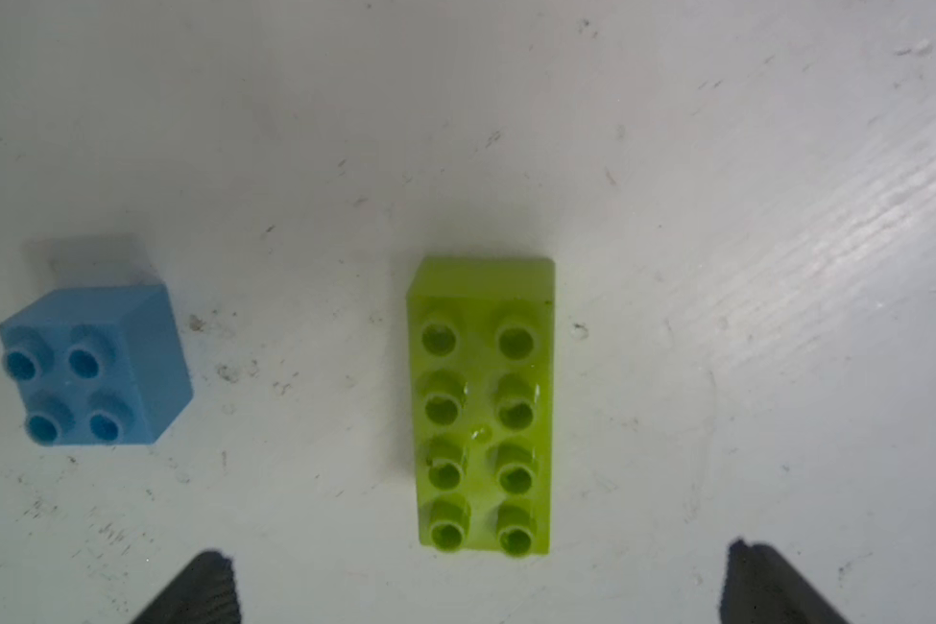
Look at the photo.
From the camera's view, is the claim 'the green brick at (x=482, y=306) is not left of the small blue brick at (x=91, y=362)' mistaken?
Answer:
No.
When the small blue brick at (x=91, y=362) is pulled away from the green brick at (x=482, y=306), which side of the small blue brick at (x=91, y=362) goes last, left or right?
Answer:
Right.
